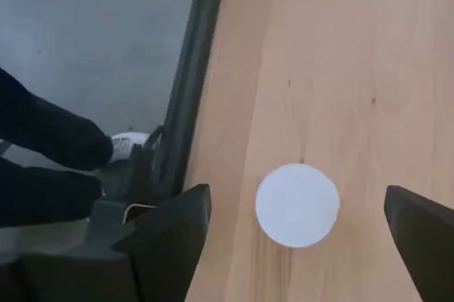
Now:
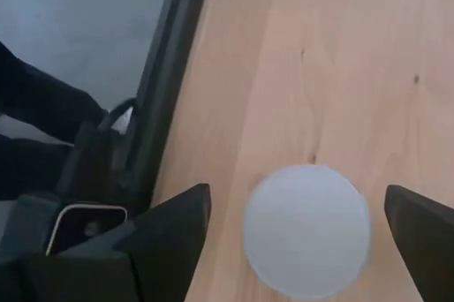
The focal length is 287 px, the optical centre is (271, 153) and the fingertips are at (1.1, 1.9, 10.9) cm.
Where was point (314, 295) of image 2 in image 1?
[304, 245]
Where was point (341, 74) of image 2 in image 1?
[318, 97]
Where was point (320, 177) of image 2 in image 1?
[305, 174]
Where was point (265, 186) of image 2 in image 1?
[268, 182]
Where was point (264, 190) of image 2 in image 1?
[267, 184]
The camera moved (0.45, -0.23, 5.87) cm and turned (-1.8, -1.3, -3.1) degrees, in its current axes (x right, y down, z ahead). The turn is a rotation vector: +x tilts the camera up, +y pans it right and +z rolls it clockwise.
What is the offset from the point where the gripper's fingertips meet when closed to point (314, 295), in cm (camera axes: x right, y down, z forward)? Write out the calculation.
Match in image 1: (304, 245)
Lens distortion: small
With the camera's turn undone = (304, 245) rotated by (1.8, 1.3, 3.1) degrees = (306, 237)
Parallax in y = 237 - 295 = -58 px
Pixels from centre = 237 - 153 = 84 px
Depth = (focal length * move down - pixels from centre * move ahead) / parallax = (287 * (-0.23) - 84 * 5.87) / (-58) = (-66.01 - 493.08) / (-58) = -559.09 / (-58) = 9.6 cm
Right of the camera = (x - centre x) * depth / focal length = (314 - 271) * 9.6 / 287 = 1.4 cm
Down from the camera = (y - centre y) * depth / focal length = (295 - 153) * 9.6 / 287 = 4.7 cm
Offset = (right, down, depth) - fingertips = (1.4, 4.7, 9.6) - (1.1, 1.9, 10.9) = (0.3, 2.8, -1.3) cm
Between the fingers? no
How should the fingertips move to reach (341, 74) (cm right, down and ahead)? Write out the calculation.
Match in image 1: (318, 97)
Lens distortion: small, but the shift is too small to rely on once the turn is undone
Estimated depth ~ 17.5 cm
Right of the camera = (x - centre x) * depth / focal length = (341 - 271) * 17.5 / 287 = 4.3 cm
Down from the camera = (y - centre y) * depth / focal length = (74 - 153) * 17.5 / 287 = -4.8 cm
Offset = (right, down, depth) - fingertips = (4.3, -4.8, 17.5) - (1.1, 1.9, 10.9) = (3.2, -6.7, 6.6) cm
Between the fingers? no
